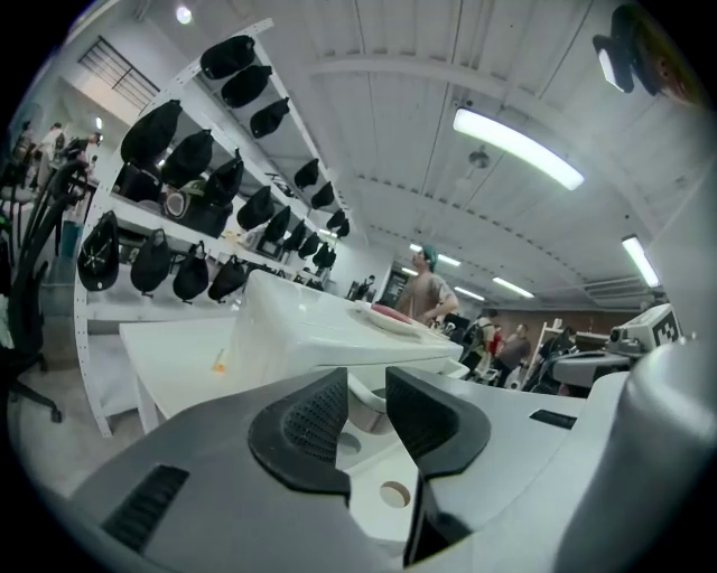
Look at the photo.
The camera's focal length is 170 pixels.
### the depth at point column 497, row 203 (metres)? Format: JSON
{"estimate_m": 1.93}

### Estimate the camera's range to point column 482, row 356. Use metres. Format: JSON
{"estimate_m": 2.65}

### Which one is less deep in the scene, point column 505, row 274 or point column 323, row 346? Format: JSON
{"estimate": "point column 323, row 346"}

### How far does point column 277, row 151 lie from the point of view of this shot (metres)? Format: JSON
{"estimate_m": 1.11}

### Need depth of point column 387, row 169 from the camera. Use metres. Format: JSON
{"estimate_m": 2.35}

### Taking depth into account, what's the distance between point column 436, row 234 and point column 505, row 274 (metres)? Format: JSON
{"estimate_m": 2.39}

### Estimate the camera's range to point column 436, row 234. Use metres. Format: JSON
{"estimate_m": 3.67}

